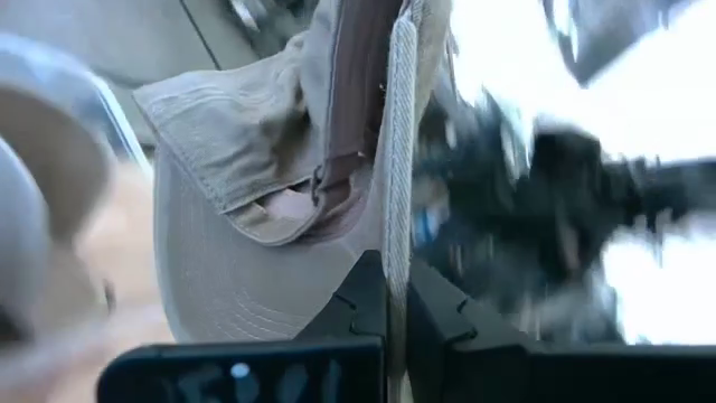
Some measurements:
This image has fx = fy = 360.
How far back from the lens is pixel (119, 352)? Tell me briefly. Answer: In this image, the depth of pixel (119, 352) is roughly 37.1 cm.
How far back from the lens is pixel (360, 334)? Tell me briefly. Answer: In this image, the depth of pixel (360, 334) is roughly 6.1 cm.
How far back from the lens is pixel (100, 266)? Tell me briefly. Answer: In this image, the depth of pixel (100, 266) is roughly 39.8 cm.
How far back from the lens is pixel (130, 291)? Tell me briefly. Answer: In this image, the depth of pixel (130, 291) is roughly 41.3 cm.
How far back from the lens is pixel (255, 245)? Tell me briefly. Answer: In this image, the depth of pixel (255, 245) is roughly 17.1 cm.
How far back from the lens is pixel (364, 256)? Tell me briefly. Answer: In this image, the depth of pixel (364, 256) is roughly 10.3 cm.
